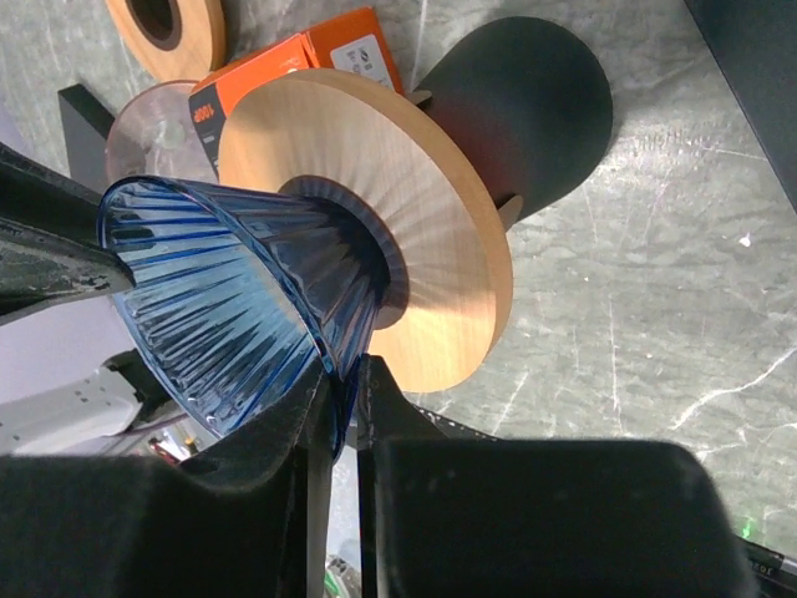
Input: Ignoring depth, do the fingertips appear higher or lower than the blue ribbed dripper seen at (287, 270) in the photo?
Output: lower
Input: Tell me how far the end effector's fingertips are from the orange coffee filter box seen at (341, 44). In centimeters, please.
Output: 19.3
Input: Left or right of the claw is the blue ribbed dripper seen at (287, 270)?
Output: left
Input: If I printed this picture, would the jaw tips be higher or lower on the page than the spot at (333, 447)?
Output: higher
